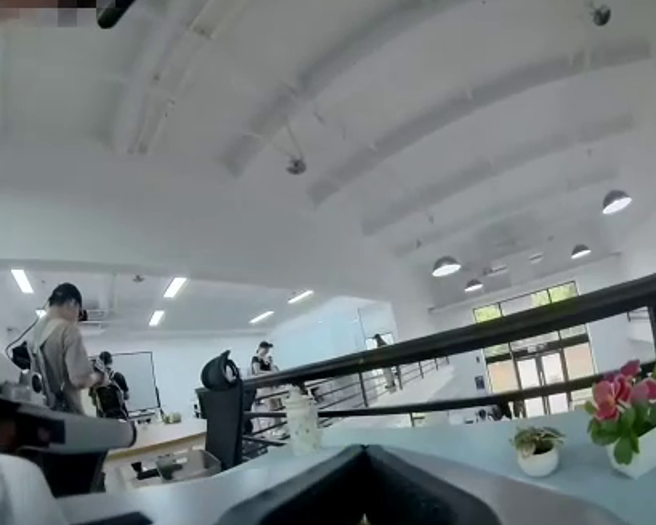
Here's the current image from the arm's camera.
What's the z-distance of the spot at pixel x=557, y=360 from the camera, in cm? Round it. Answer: About 385 centimeters
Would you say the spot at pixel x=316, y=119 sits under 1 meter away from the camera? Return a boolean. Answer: False
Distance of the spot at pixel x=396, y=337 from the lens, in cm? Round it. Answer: About 445 centimeters
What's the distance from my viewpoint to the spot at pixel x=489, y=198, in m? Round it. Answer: About 3.86 meters
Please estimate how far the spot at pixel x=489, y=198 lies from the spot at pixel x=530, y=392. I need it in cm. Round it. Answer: About 442 centimeters
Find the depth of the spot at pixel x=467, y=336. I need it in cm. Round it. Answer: About 59 centimeters
